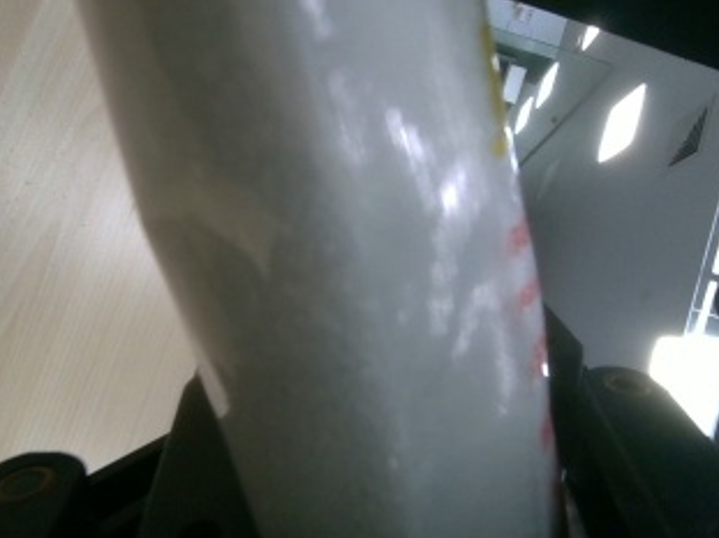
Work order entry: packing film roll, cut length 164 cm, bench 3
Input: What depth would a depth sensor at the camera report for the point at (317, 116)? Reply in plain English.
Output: The point at (317, 116) is at a depth of 52mm.
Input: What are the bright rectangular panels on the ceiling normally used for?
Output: Lighting the room
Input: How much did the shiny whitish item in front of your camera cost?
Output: I can't tell its price from the photo.
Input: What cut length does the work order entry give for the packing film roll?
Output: 164 cm
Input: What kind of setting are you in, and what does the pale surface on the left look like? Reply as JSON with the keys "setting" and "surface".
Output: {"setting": "indoor room", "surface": "light wood grain"}
